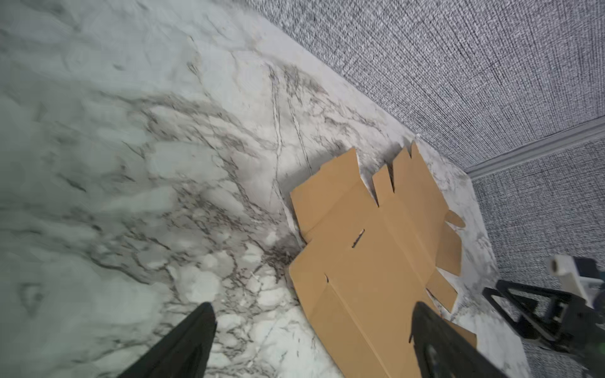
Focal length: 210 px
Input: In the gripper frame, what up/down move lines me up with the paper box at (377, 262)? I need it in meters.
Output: 0.119 m down.
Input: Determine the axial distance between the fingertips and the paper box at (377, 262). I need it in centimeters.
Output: 15.3 cm.
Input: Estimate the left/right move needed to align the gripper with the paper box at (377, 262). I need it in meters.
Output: 0.091 m right.
